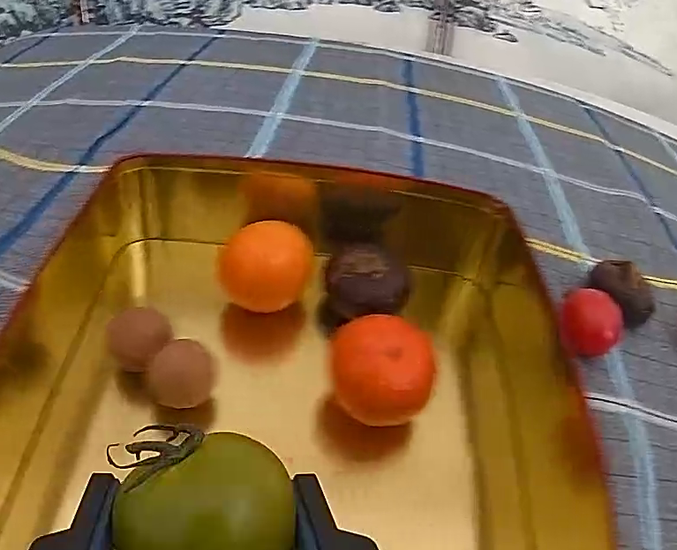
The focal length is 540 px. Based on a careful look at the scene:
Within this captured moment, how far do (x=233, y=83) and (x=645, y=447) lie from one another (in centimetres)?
39.9

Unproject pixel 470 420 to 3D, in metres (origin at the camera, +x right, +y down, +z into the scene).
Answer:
(0.053, 0.054, 0.204)

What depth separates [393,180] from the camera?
0.769 ft

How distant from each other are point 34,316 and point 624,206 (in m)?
0.397

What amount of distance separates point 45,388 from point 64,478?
3.3cm

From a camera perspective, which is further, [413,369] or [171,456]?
[413,369]

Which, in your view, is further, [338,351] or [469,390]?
[469,390]

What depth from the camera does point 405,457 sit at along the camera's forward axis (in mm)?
186

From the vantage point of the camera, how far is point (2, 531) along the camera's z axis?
0.429ft

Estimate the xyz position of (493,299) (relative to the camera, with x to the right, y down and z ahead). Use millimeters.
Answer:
(71, 9, 240)

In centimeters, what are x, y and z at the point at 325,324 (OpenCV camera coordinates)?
(-0.6, 2.1, 23.1)

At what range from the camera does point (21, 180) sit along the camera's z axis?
28.6cm

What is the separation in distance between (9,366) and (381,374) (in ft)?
0.385

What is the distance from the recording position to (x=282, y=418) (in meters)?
0.191

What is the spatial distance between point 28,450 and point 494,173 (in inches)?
13.04

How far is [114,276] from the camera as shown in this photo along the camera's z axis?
0.226 meters

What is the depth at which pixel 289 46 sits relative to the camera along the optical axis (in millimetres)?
547

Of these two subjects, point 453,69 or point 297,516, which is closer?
point 297,516

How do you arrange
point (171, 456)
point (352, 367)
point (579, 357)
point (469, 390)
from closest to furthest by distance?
point (171, 456) < point (352, 367) < point (469, 390) < point (579, 357)

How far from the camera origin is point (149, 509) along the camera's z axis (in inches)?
3.43

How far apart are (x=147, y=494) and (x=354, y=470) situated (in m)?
0.102

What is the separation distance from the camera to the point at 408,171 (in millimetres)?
349

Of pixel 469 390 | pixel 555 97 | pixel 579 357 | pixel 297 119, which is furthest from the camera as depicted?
pixel 555 97
